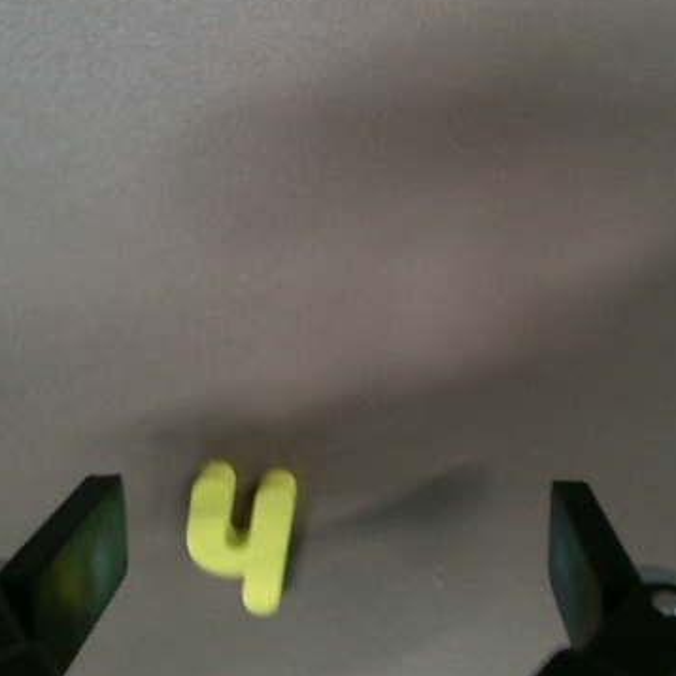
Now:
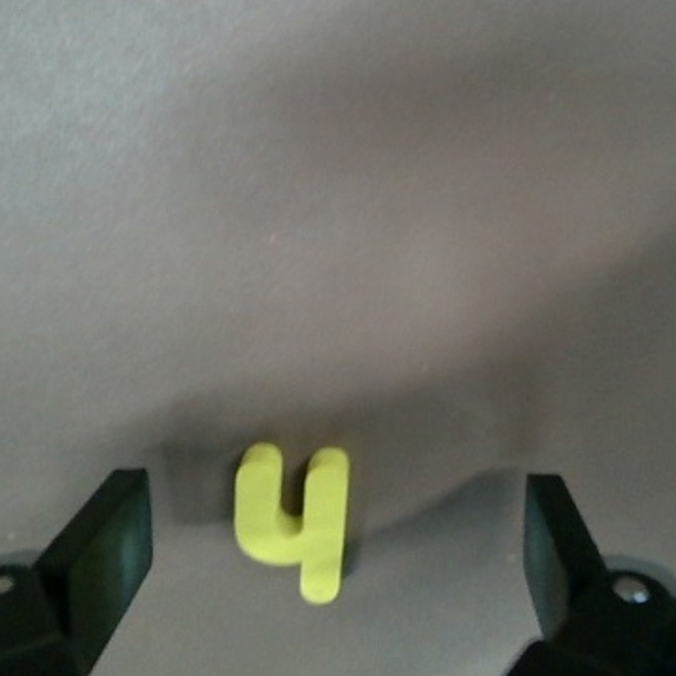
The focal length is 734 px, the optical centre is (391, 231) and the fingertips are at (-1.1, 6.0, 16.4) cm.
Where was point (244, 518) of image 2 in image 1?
[196, 531]
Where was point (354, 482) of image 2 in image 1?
[300, 500]
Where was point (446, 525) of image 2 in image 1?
[386, 540]
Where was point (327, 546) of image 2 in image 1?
[270, 560]
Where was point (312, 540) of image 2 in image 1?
[257, 554]
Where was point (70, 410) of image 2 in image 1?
[45, 418]
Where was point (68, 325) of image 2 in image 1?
[52, 339]
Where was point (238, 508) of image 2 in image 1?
[191, 522]
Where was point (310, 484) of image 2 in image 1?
[259, 501]
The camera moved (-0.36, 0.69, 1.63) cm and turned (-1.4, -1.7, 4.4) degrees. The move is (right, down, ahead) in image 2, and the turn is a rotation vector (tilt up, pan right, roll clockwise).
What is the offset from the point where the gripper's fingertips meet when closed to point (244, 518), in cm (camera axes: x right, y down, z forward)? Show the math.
Same point in image 1: (196, 531)
Lens distortion: small
Without the rotation = (196, 531) rotated by (1.4, 1.7, -4.4) degrees = (243, 521)
Disparity in y = 521 - 518 = 3 px, too small to triangulate
Depth by eye ≈ 15.3 cm
Right of the camera = (x - centre x) * depth / focal length = (244 - 391) * 15.3 / 734 = -3.1 cm
Down from the camera = (y - centre y) * depth / focal length = (518 - 231) * 15.3 / 734 = 6.0 cm
From the fingertips = (right, down, depth) - fingertips = (-3.1, 6.0, 15.3) - (-1.1, 6.0, 16.4) = (-2.0, 0.0, -1.1) cm
Between the fingers? maybe
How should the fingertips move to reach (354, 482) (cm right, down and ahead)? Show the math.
Same point in image 1: (300, 500)
Lens distortion: small
Without the rotation = (300, 500) rotated by (1.4, 1.7, -4.4) degrees = (343, 484)
Disparity in x = 343 - 354 = -11 px
Pixels from centre = 343 - 391 = -48 px
Depth = (focal length * move right - pixels from centre * move ahead) / disparity = (734 * (-0.36) - (-48) * 1.63) / (-11) = (-264.24 - (-78.24)) / (-11) = -186 / (-11) = 16.9 cm
Right of the camera = (x - centre x) * depth / focal length = (354 - 391) * 16.9 / 734 = -0.9 cm
Down from the camera = (y - centre y) * depth / focal length = (482 - 231) * 16.9 / 734 = 5.8 cm
From the fingertips = (right, down, depth) - fingertips = (-0.9, 5.8, 16.9) - (-1.1, 6.0, 16.4) = (0.2, -0.2, 0.5) cm
Between the fingers? maybe
